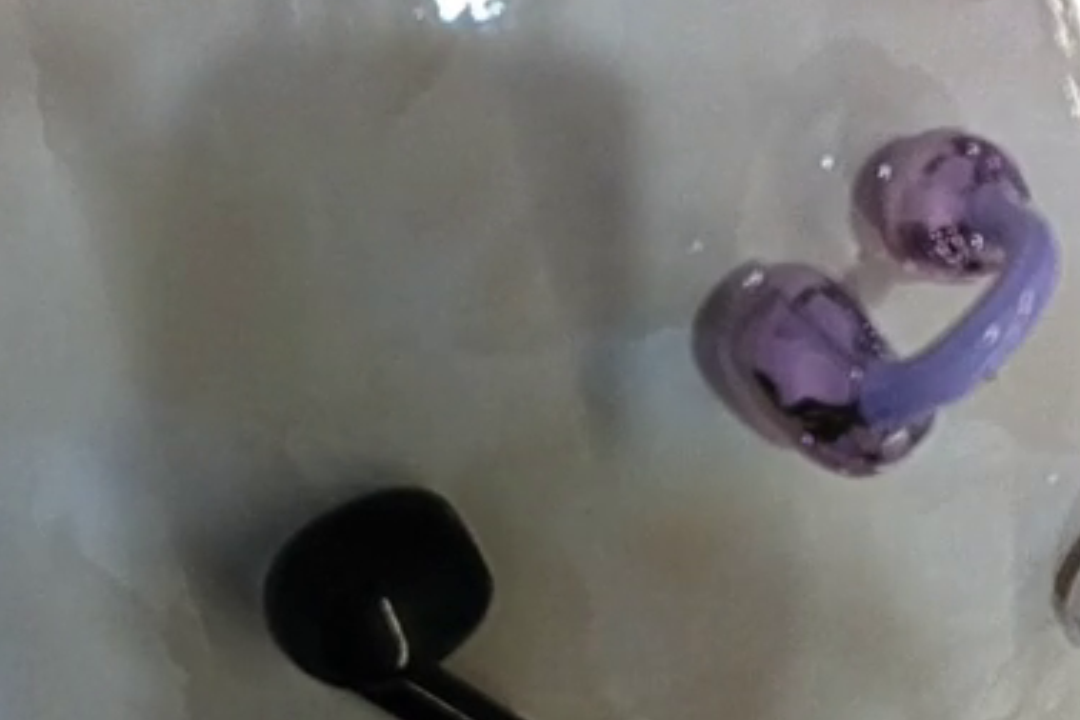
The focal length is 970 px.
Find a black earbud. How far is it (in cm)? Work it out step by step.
Position in the image: (384, 587)
Edges: (305, 673), (478, 624)
Apparent size = sqrt((478 - 305)^2 + (673 - 624)^2) = 180 px
True size: about 1.5 cm
Distance = focal length * true size / apparent size = 970 * 1.5 / 180 = 8.1 cm
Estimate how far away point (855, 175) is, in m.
0.075
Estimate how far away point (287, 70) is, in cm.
7.3
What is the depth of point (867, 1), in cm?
7.0
